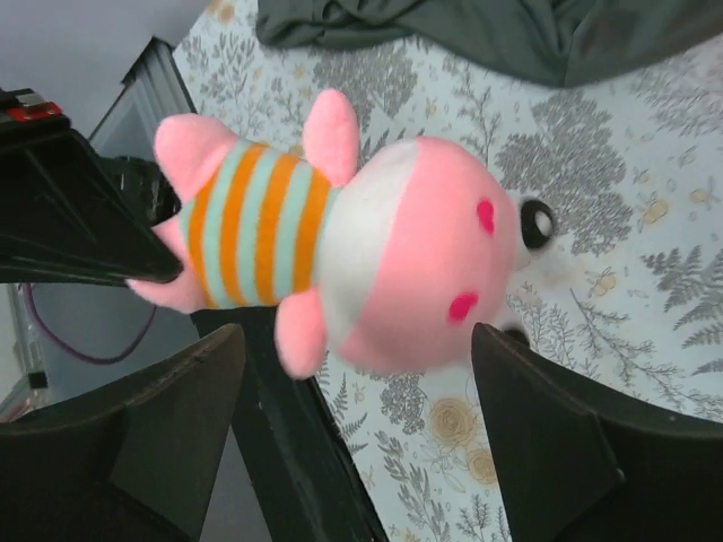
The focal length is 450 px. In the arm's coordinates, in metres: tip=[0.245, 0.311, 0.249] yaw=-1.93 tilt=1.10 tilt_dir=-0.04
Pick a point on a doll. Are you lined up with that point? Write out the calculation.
Doll: at (382, 260)
Where the gripper would land if lowered vertically: (415, 333)
Error right in the picture ≈ -0.005 m
Error up in the picture ≈ 0.029 m
Picture right, in the arm's axes = (cos(yaw), sin(yaw)) = (cos(-1.93), sin(-1.93)) = (-0.352, -0.936)
Picture up, in the arm's axes = (-sin(yaw), cos(yaw)) = (0.936, -0.352)
Move = error right × picture right + error up × picture up = -0.005 × (-0.352, -0.936) + 0.029 × (0.936, -0.352) = (0.029, -0.006) m
Target = tip + move = (0.245, 0.311) + (0.029, -0.006) = (0.274, 0.305) m
Length of the move = √(0.029² + (-0.006)²) = 0.030 m
Lined up (within 0.02 m)? 0.030 ≥ 0.02, so no
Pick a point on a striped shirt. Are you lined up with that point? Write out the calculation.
Striped shirt: at (252, 226)
Where the gripper would land if lowered vertically: (415, 333)
Error right in the picture ≈ -0.065 m
Error up in the picture ≈ 0.049 m
Picture right, in the arm's axes = (cos(yaw), sin(yaw)) = (cos(-1.93), sin(-1.93)) = (-0.352, -0.936)
Picture up, in the arm's axes = (-sin(yaw), cos(yaw)) = (0.936, -0.352)
Move = error right × picture right + error up × picture up = -0.065 × (-0.352, -0.936) + 0.049 × (0.936, -0.352) = (0.069, 0.044) m
Target = tip + move = (0.245, 0.311) + (0.069, 0.044) = (0.314, 0.355) m
Length of the move = √(0.069² + 0.044²) = 0.082 m
Lined up (within 0.02 m)? 0.082 ≥ 0.02, so no
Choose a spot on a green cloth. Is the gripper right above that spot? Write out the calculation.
Green cloth: at (546, 42)
Where the gripper would land if lowered vertically: (415, 333)
Error right in the picture ≈ 0.039 m
Error up in the picture ≈ 0.215 m
Picture right, in the arm's axes = (cos(yaw), sin(yaw)) = (cos(-1.93), sin(-1.93)) = (-0.352, -0.936)
Picture up, in the arm's axes = (-sin(yaw), cos(yaw)) = (0.936, -0.352)
Move = error right × picture right + error up × picture up = 0.039 × (-0.352, -0.936) + 0.215 × (0.936, -0.352) = (0.188, -0.112) m
Target = tip + move = (0.245, 0.311) + (0.188, -0.112) = (0.433, 0.199) m
Length of the move = √(0.188² + (-0.112)²) = 0.219 m
Lined up (within 0.02 m)? 0.219 ≥ 0.02, so no
